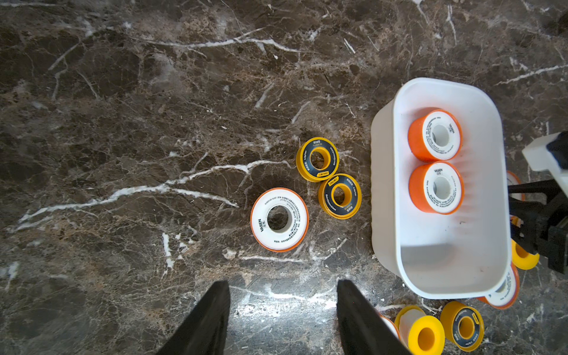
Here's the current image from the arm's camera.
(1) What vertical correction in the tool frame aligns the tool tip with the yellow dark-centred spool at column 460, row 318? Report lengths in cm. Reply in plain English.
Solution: You'd move 20.7 centimeters down.
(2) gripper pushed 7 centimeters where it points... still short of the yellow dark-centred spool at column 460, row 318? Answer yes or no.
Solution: yes
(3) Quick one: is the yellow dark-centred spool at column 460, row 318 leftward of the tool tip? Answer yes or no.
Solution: no
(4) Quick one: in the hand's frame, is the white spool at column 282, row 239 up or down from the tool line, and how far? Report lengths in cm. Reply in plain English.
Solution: Move 8.2 centimeters down.
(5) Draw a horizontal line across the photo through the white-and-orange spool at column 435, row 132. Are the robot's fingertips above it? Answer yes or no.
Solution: No.
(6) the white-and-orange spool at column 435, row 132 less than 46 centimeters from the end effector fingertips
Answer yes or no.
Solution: yes
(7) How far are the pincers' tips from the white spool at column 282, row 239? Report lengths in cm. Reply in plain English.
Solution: Looks like 14.5 centimeters.
